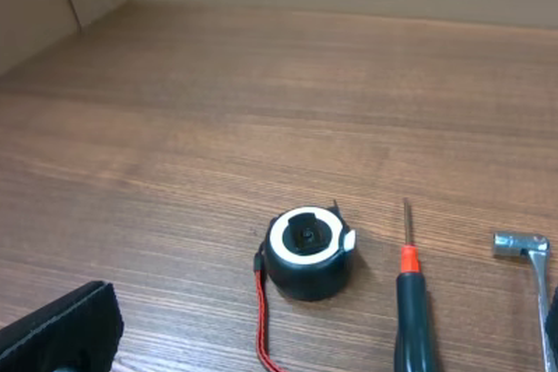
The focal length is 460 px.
Query: Compute the x-y correction (end-effector frame, no approach) needed to point the gripper at the screwdriver. Round it.
Result: 2in to the right, then 5in down
Query: Still short of the screwdriver after the jaws advance 2in straight ahead?
Result: yes
